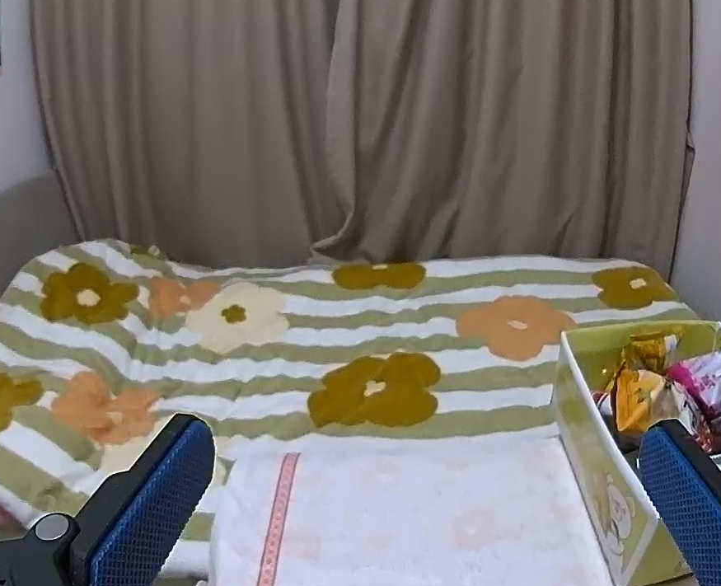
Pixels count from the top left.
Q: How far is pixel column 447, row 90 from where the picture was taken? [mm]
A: Around 1451 millimeters
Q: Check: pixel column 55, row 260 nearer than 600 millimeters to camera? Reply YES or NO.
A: NO
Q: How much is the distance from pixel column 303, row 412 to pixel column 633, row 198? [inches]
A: Around 51.1 inches
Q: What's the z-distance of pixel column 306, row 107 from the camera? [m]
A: Around 1.539 meters
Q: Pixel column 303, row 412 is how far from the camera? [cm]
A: Around 97.0 centimeters
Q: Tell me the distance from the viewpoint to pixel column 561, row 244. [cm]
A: Around 170.9 centimeters
